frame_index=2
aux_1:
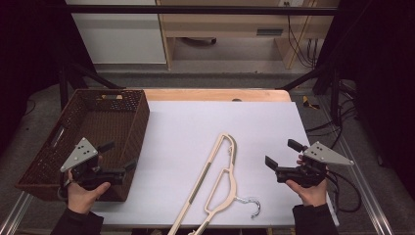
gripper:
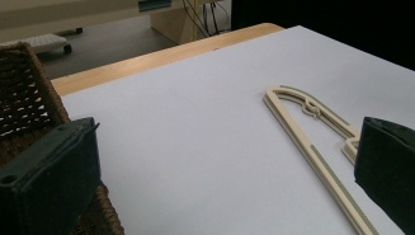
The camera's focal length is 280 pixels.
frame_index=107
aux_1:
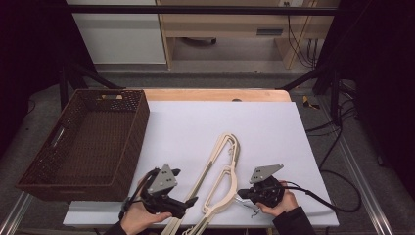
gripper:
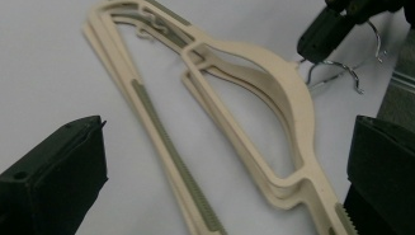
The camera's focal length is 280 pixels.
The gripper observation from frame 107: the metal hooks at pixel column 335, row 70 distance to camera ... 11.0 inches
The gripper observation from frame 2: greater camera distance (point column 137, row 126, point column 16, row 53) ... point column 137, row 126
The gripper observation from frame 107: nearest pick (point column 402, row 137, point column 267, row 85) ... point column 402, row 137
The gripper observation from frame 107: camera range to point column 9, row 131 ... 9.2 inches
